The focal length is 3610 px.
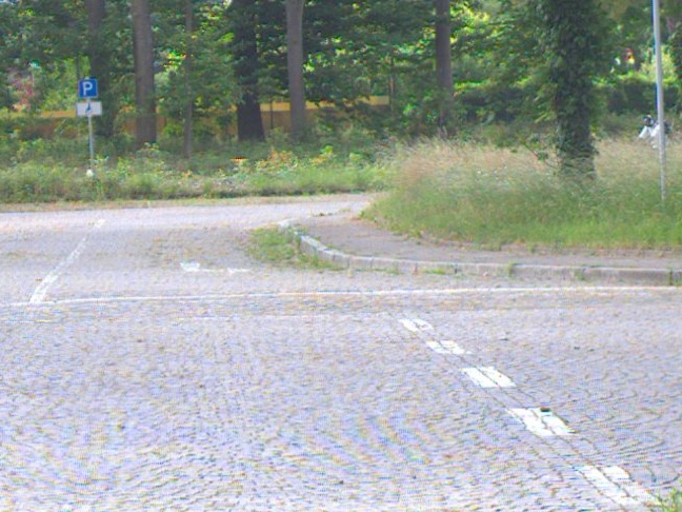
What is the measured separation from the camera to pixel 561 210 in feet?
133

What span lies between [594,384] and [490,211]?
23698 mm

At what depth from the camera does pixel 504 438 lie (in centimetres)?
1698

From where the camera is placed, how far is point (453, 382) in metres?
20.0

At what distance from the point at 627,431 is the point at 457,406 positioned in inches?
64.4

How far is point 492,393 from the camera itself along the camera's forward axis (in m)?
19.5

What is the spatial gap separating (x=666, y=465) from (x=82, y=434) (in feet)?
10.8

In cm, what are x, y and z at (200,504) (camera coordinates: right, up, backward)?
(-55, -97, -1421)

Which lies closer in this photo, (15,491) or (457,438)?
(15,491)

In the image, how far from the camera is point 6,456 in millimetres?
16347

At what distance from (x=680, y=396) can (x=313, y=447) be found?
3.15 metres

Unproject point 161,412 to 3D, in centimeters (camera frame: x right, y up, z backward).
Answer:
(-92, -80, -1859)

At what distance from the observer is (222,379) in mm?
20975

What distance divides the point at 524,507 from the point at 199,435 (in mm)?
3788

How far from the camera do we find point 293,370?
2166cm

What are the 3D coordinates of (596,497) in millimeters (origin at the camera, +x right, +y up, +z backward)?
(1002, -944, -14246)

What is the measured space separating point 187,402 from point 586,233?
19.7 m

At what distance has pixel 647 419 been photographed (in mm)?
17711

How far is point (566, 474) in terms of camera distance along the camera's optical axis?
15.1 metres
